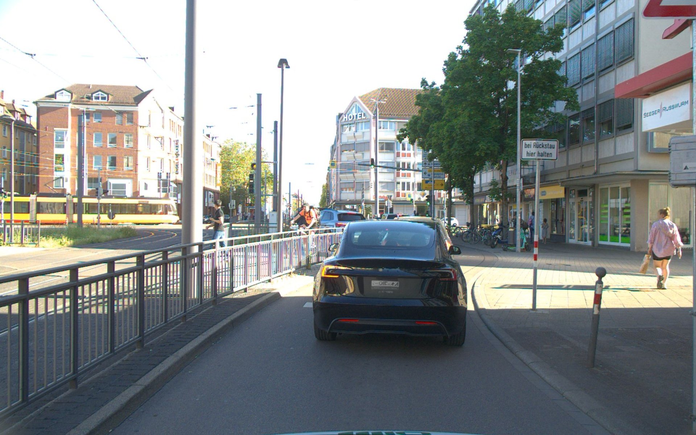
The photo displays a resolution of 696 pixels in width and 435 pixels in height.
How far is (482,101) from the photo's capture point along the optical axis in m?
27.6

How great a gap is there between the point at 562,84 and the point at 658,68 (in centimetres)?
2030

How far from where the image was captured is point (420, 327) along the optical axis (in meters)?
6.30

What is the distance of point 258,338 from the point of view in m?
7.21

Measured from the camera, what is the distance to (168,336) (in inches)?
262

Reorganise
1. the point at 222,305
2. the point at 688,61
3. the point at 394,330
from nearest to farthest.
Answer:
the point at 394,330 < the point at 688,61 < the point at 222,305

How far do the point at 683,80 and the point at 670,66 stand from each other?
0.37 m

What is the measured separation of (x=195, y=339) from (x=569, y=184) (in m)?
26.1

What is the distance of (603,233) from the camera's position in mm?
29007

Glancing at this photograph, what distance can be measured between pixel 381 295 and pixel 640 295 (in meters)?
7.08

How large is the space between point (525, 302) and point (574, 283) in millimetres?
3696

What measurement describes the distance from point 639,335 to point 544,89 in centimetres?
2452

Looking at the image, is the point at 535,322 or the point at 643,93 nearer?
the point at 535,322

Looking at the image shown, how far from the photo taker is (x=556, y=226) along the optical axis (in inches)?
1433

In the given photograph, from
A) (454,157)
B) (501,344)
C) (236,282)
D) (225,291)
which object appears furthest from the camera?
(454,157)

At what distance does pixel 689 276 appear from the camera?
1591 centimetres

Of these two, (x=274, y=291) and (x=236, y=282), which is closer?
(x=274, y=291)

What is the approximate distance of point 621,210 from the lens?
88.7 ft

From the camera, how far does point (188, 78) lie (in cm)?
973

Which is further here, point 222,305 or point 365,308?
point 222,305

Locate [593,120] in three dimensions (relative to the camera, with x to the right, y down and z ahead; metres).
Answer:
(12.80, -4.76, 31.25)

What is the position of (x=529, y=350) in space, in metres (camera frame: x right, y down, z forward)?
(2.02, 1.49, 6.73)

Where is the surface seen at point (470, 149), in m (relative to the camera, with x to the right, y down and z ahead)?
(5.60, -2.95, 28.09)
